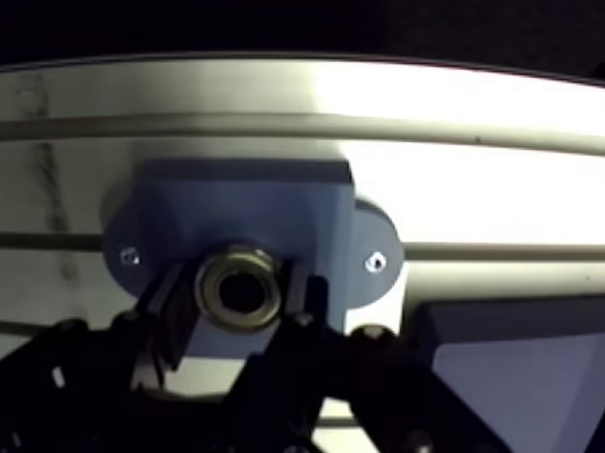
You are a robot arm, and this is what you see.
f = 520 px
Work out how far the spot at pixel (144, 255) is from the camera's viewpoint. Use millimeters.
197 millimeters.
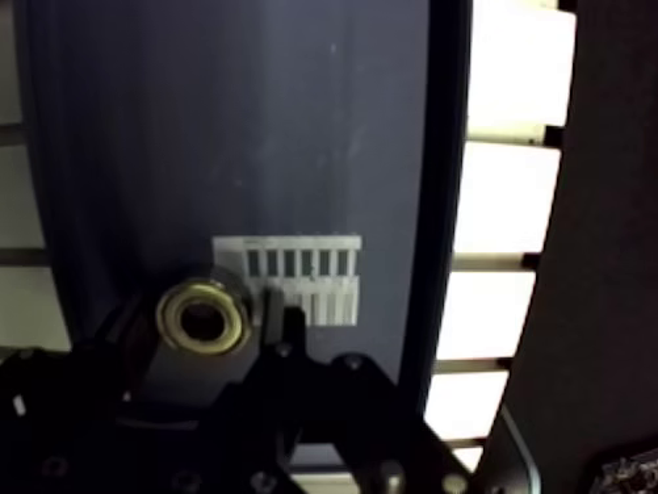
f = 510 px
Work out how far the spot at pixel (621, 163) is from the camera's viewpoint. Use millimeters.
1173 millimeters.
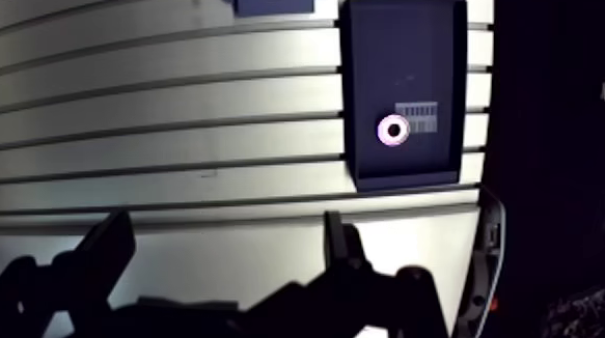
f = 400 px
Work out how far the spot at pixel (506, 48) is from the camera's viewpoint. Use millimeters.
1337 millimeters.
